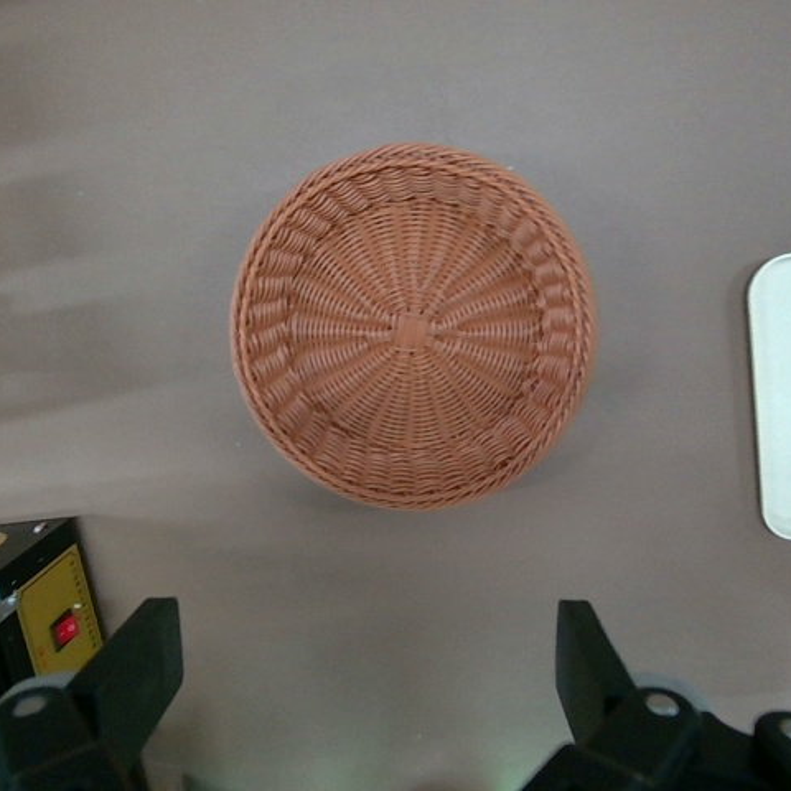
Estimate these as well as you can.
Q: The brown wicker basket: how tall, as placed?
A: 0.059 meters.
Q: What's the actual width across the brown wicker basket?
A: 0.291 meters.
